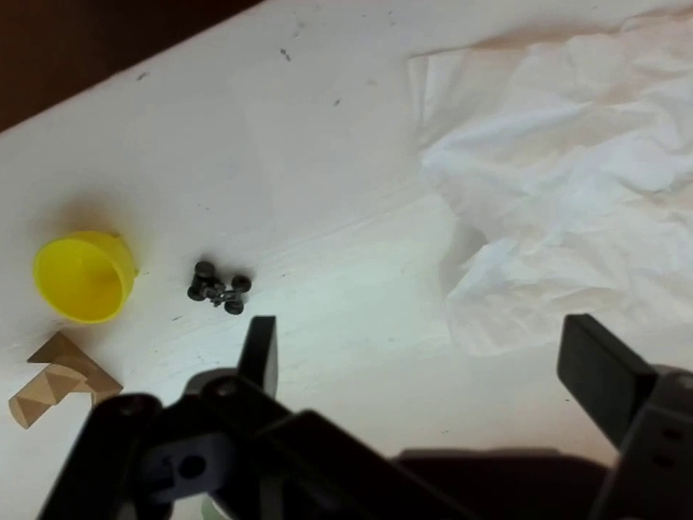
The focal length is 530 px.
> how far apart the black toy car @ (x=219, y=289) and pixel (x=220, y=261)
20 millimetres.
> Depth estimate for pixel (x=220, y=261), please.
352 millimetres.
> Which is the more faraway one, pixel (x=429, y=414) or pixel (x=600, y=61)?
Pixel (x=429, y=414).
> How far from the camera would you say pixel (x=41, y=491) is?
461 millimetres.
> How far does the black toy car @ (x=219, y=289) lie from the point of view of this shot?
344 millimetres.
